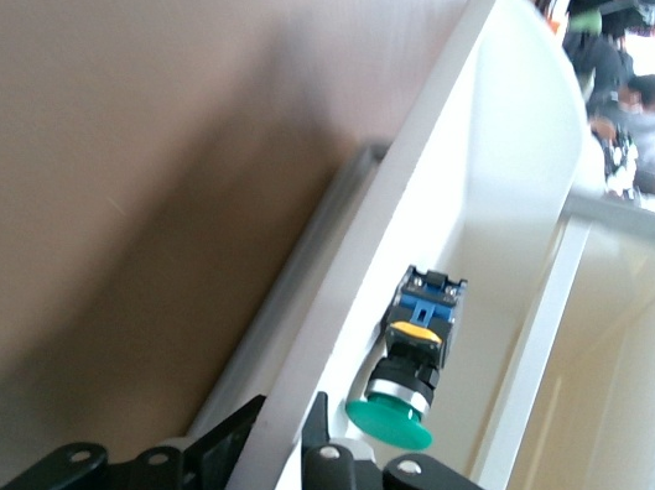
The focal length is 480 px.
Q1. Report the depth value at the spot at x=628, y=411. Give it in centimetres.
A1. 28.5 centimetres

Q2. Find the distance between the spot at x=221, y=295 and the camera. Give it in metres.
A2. 0.254 metres

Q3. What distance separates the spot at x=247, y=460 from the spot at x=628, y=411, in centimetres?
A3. 25.6 centimetres

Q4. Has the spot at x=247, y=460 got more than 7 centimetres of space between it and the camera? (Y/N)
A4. Y

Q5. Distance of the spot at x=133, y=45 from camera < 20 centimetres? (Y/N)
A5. Y

